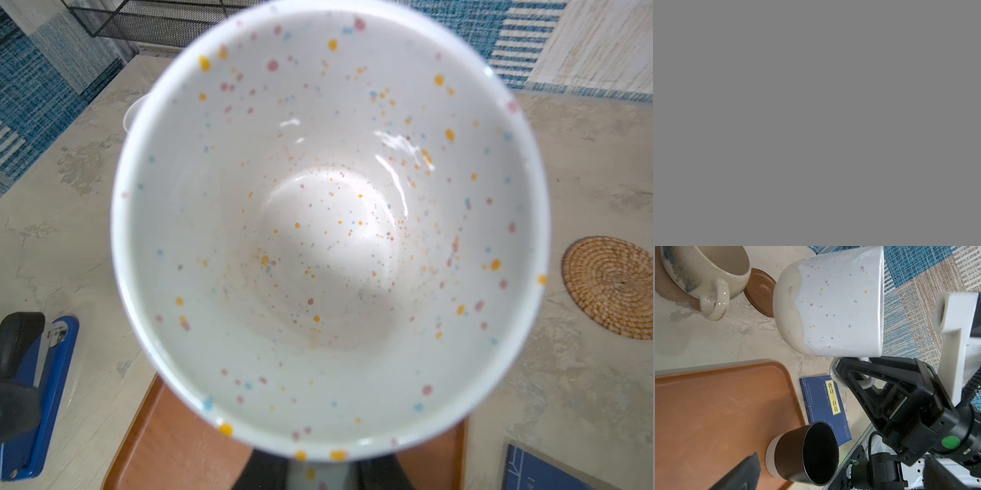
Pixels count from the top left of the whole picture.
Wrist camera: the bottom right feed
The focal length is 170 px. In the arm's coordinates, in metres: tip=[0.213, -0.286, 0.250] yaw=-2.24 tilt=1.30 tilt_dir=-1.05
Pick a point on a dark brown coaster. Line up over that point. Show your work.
Dark brown coaster: at (760, 293)
Where the gripper would land: (680, 489)
Offset right in the picture ≈ -0.015 m (measured parallel to the ground, though from here the point appears right of the landing spot)
Offset up in the picture ≈ 0.350 m
Picture right, in the arm's axes = (cos(yaw), sin(yaw)) = (cos(-2.24), sin(-2.24)) = (-0.620, -0.784)
Picture up, in the arm's axes = (-sin(yaw), cos(yaw)) = (0.784, -0.620)
Move = offset right × picture right + offset up × picture up = -0.015 × (-0.620, -0.784) + 0.350 × (0.784, -0.620) = (0.284, -0.205) m
Goal = tip + move = (0.213, -0.286) + (0.284, -0.205) = (0.497, -0.491) m
Length of the move = √(0.284² + (-0.205)²) = 0.350 m
Lined up already (within 0.02 m)? 0.350 ≥ 0.02, so no
